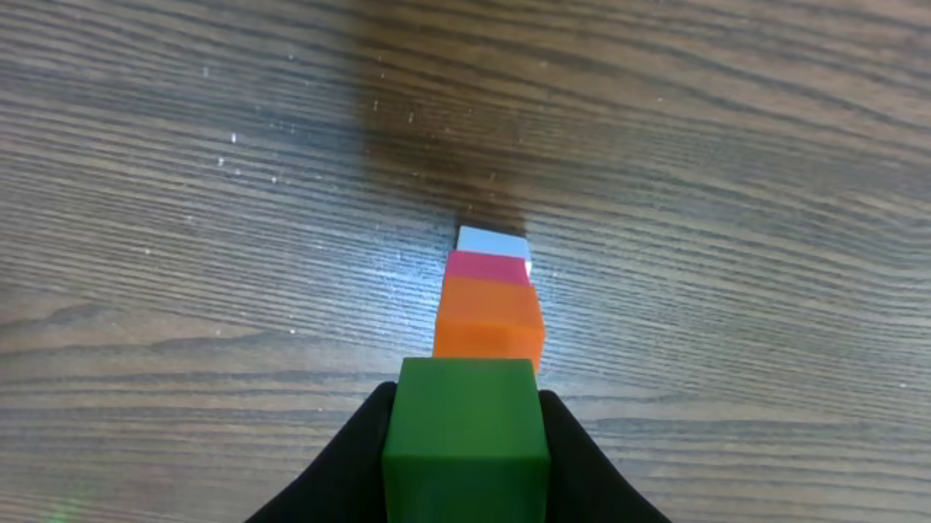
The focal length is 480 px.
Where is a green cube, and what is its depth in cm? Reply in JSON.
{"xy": [467, 452], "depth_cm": 7.5}
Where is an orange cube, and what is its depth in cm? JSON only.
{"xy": [489, 317], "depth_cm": 11.3}
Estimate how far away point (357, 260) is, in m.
0.188
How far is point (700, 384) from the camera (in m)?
0.204
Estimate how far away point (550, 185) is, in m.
0.174
